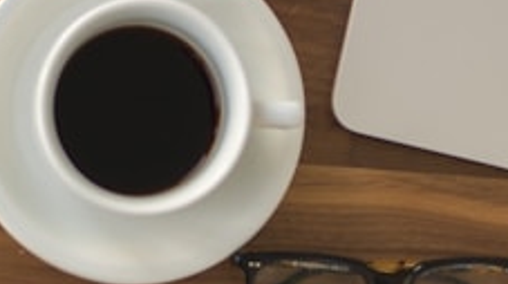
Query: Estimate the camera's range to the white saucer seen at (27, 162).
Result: Estimated at 834 millimeters.
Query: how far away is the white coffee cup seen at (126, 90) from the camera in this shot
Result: 842 millimeters or so.
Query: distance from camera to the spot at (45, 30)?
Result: Approximately 828 millimeters.
